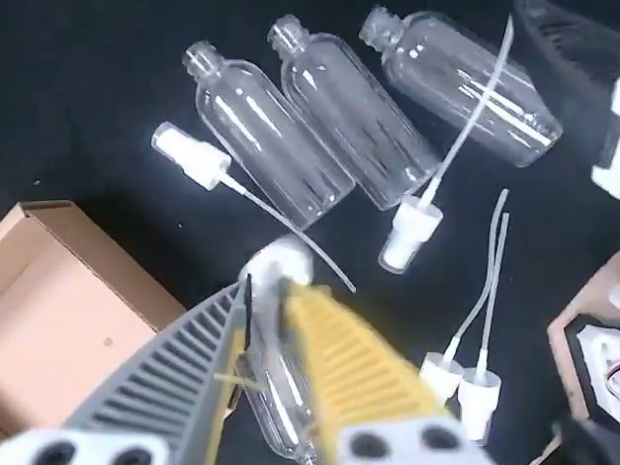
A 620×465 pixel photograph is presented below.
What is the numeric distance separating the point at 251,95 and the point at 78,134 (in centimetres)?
12.3

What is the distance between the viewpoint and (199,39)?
27.5cm

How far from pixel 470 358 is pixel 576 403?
6.8 centimetres

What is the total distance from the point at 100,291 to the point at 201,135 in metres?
0.13

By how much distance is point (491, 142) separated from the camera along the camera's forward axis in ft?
0.82

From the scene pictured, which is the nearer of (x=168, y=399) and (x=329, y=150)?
(x=168, y=399)

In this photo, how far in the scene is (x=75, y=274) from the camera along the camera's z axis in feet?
0.99

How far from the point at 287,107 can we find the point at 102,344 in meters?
0.20

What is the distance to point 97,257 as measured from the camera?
26.2 cm

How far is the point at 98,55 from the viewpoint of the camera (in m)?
0.28

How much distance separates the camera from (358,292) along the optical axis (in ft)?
0.93

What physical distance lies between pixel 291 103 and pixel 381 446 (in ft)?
0.68

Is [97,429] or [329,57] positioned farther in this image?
[329,57]

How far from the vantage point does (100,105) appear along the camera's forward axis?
286mm

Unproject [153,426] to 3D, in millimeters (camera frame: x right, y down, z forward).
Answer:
(-27, 34, 79)

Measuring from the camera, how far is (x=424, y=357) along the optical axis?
0.28 meters

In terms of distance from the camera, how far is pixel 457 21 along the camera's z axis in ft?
0.85

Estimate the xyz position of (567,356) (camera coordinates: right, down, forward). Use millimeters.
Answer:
(153, 74, 274)

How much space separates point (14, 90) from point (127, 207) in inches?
4.25

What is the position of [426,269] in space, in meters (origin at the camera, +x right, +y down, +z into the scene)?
(0.071, 0.023, 0.278)
